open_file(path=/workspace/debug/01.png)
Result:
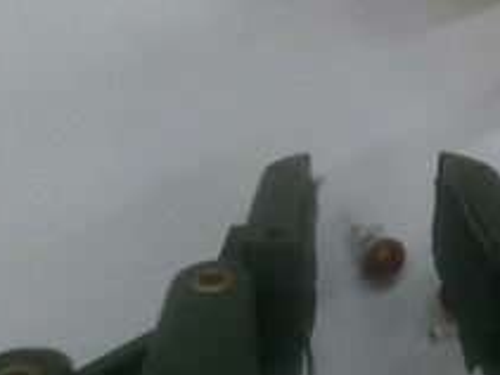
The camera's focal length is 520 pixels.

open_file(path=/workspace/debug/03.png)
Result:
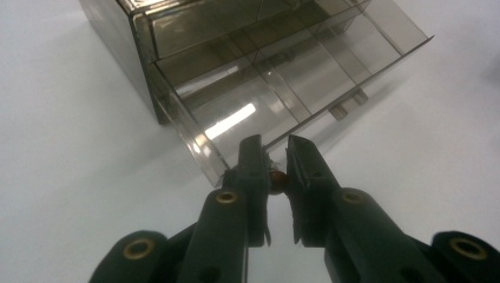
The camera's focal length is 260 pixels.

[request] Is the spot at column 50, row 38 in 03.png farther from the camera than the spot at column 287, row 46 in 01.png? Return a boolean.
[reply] true
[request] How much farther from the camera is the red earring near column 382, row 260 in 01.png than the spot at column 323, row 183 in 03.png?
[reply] 1.9 inches
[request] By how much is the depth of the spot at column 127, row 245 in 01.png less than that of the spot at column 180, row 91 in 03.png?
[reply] 2.0 inches
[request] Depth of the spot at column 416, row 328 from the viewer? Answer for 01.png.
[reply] 4.7 inches
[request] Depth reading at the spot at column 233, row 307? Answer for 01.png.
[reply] 2.6 inches
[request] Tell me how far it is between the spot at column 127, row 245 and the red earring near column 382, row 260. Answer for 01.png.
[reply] 2.5 inches
